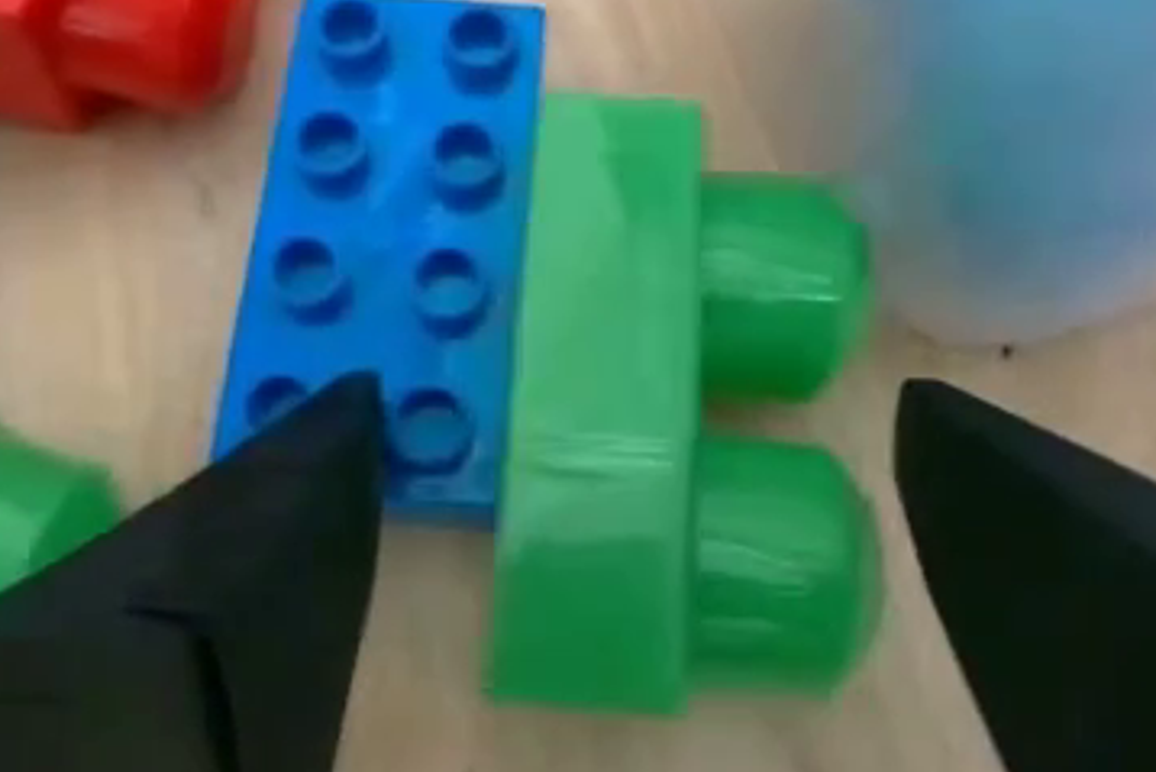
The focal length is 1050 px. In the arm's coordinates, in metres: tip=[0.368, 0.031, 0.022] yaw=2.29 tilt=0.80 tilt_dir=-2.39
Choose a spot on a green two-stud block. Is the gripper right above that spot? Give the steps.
Green two-stud block: pixel (640, 431)
Where the gripper would land: (653, 424)
Gap right in the picture ~ -0.003 m
Gap up in the picture ~ -0.003 m
Picture right, in the arm's axes = (cos(yaw), sin(yaw)) = (cos(2.29), sin(2.29)) = (-0.659, 0.752)
Picture up, in the arm's axes = (-sin(yaw), cos(yaw)) = (-0.752, -0.659)
Move = gap right * picture right + gap up * picture up = -0.003 * (-0.659, 0.752) + (-0.003) * (-0.752, -0.659) = (0.004, 0.000) m
New position = tip + move = (0.368, 0.031) + (0.004, 0.000) = (0.372, 0.031) m
Length of the move = sqrt(0.004**2 + 0.000**2) = 0.004 m
Lined up (within 0.02 m)? 0.004 < 0.02, so yes
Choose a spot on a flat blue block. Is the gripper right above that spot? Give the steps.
Flat blue block: pixel (385, 253)
Where the gripper would land: (653, 424)
Gap right in the picture ~ -0.030 m
Gap up in the picture ~ 0.018 m
Picture right, in the arm's axes = (cos(yaw), sin(yaw)) = (cos(2.29), sin(2.29)) = (-0.659, 0.752)
Picture up, in the arm's axes = (-sin(yaw), cos(yaw)) = (-0.752, -0.659)
Move = gap right * picture right + gap up * picture up = -0.030 * (-0.659, 0.752) + 0.018 * (-0.752, -0.659) = (0.006, -0.034) m
New position = tip + move = (0.368, 0.031) + (0.006, -0.034) = (0.374, -0.003) m
Length of the move = sqrt(0.006**2 + (-0.034)**2) = 0.035 m
Lined up (within 0.02 m)? 0.035 >= 0.02, so no
